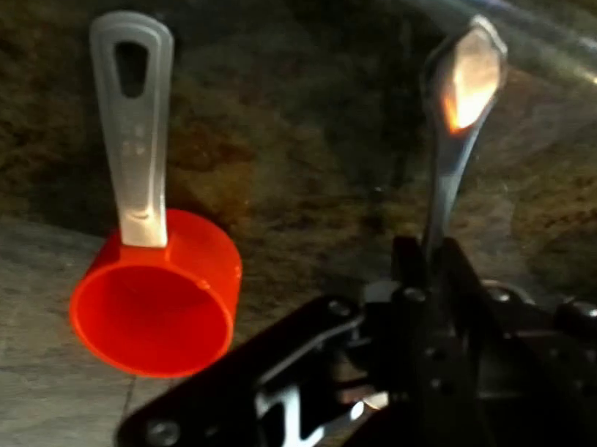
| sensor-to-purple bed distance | No purple bed visible |
| silver spoon (x, y) | [454, 145] |
| more distant: the red measuring cup or pixel [236, 20] | The red measuring cup |
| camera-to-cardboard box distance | Cardboard box not found |
| pixel [206, 144] ↔ pixel [228, 205] distance | 3 cm |
| pixel [533, 244] range from camera | 21 cm |
